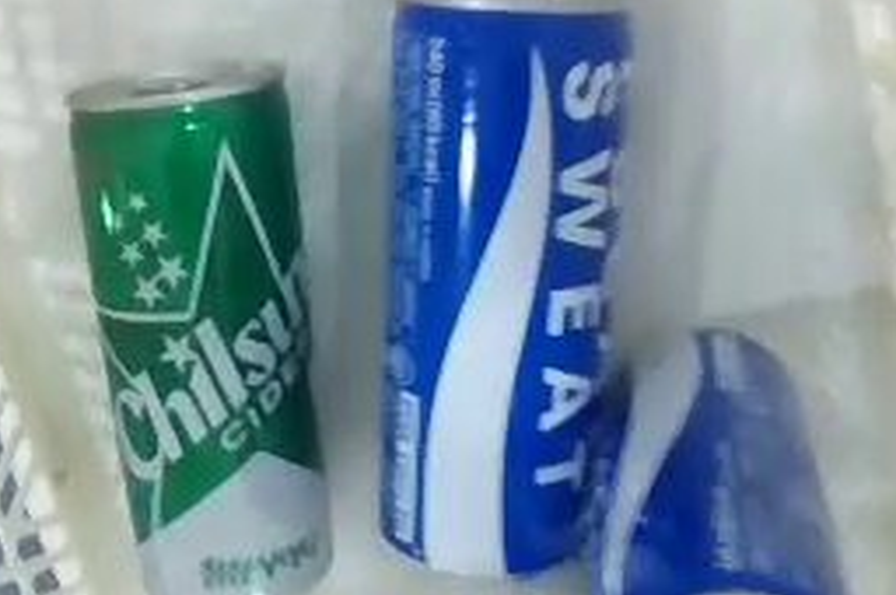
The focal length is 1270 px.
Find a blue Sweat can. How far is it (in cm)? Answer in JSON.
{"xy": [505, 274], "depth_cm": 25.9}
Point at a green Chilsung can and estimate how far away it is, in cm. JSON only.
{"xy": [194, 383], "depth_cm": 28.8}
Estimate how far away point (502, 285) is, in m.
0.260
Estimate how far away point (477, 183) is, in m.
0.253
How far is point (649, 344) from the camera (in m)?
0.307
